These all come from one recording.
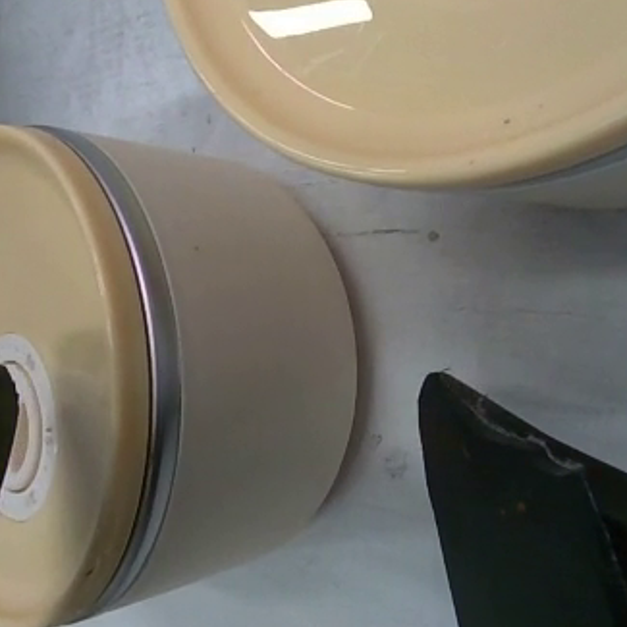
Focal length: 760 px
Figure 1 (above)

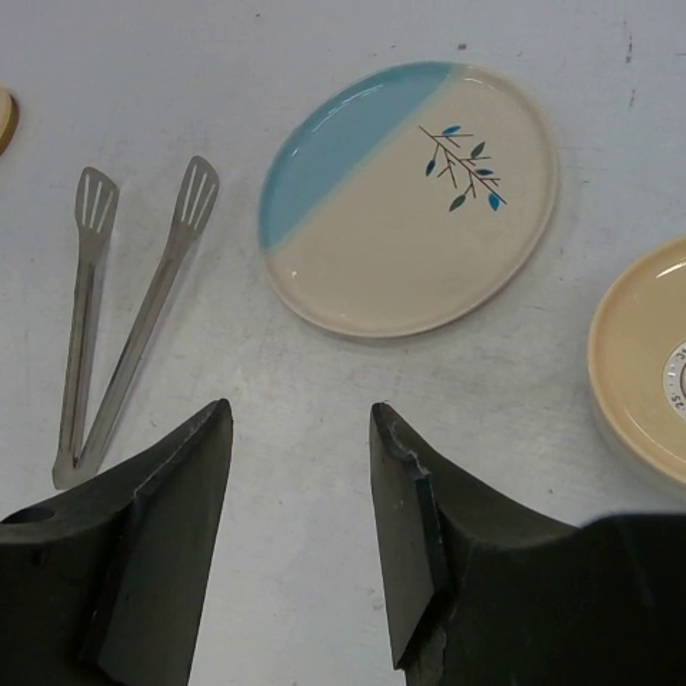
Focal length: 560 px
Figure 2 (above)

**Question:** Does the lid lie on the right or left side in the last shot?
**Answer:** right

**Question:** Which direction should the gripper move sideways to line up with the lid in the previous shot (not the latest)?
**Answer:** left

